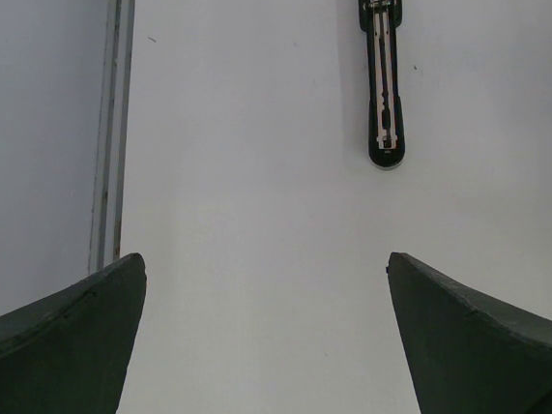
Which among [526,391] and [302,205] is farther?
[302,205]

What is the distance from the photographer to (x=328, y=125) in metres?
0.37

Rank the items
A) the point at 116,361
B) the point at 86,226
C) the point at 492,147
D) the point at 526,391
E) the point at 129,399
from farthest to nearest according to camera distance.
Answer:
the point at 86,226, the point at 129,399, the point at 492,147, the point at 116,361, the point at 526,391

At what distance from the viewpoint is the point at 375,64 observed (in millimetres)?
344

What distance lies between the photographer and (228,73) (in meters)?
0.41

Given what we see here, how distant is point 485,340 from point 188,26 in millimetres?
429

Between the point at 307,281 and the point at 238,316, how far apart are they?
0.07 m

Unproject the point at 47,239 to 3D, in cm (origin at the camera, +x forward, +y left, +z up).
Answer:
(39.2, 21.7, -3.1)

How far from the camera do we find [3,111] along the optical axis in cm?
35.6

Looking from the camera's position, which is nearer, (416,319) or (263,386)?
(416,319)

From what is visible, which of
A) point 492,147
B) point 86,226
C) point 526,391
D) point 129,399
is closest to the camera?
point 526,391

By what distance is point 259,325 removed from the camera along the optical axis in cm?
34.2

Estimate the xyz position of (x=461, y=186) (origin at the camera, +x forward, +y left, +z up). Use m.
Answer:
(0.329, -0.146, 0.016)

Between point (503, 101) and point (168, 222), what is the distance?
0.30 metres

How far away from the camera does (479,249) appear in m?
0.31

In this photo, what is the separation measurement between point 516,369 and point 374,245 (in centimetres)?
26.4

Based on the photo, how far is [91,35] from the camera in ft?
1.55

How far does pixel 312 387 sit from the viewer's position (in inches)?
12.62

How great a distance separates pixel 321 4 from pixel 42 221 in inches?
13.12

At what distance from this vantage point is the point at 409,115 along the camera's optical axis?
0.35 m

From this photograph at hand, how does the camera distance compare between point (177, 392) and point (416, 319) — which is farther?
point (177, 392)

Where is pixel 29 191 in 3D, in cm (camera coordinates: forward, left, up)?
(37.6, 22.4, 1.4)

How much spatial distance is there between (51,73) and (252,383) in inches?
13.86
